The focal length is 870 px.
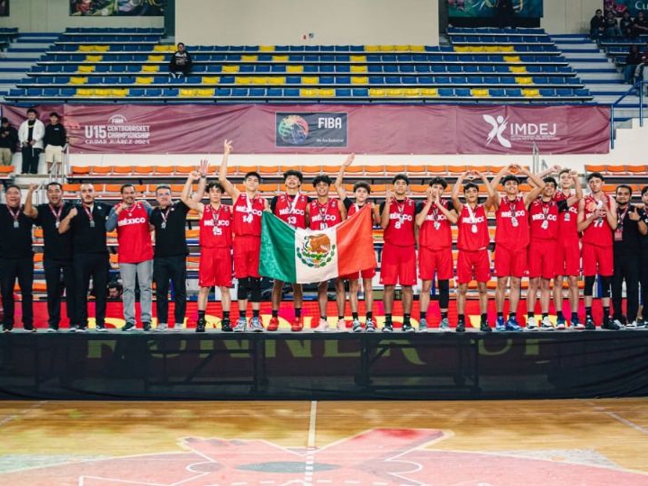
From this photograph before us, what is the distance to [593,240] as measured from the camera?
1045cm

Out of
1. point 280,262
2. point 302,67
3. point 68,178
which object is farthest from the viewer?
point 302,67

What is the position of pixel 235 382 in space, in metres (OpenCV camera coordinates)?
(-1.07, 1.67, 10.41)

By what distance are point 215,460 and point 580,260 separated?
17.8 ft

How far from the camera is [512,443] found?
8063 millimetres

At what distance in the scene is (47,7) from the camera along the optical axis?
89.2 ft

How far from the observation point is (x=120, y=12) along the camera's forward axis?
27.1 meters

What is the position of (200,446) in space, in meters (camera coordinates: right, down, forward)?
(-1.13, 1.87, 7.93)

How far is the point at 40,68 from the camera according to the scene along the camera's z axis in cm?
2368

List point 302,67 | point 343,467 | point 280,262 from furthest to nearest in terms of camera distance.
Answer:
point 302,67 > point 280,262 > point 343,467

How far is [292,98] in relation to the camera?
68.7 ft

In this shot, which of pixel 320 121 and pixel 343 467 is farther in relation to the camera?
pixel 320 121

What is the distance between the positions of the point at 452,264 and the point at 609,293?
6.90 ft

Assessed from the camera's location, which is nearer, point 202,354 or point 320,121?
point 202,354

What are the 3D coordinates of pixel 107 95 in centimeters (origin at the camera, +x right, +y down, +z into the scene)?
(-544, -370, 2171)

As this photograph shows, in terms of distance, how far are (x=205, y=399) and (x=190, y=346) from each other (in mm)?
715

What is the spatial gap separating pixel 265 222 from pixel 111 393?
9.09 ft

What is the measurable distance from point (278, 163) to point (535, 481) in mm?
13282

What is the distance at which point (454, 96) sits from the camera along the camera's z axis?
2156 centimetres

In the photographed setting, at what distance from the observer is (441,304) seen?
1042cm

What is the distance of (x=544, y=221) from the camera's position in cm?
1040

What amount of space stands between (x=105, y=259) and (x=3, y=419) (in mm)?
2188
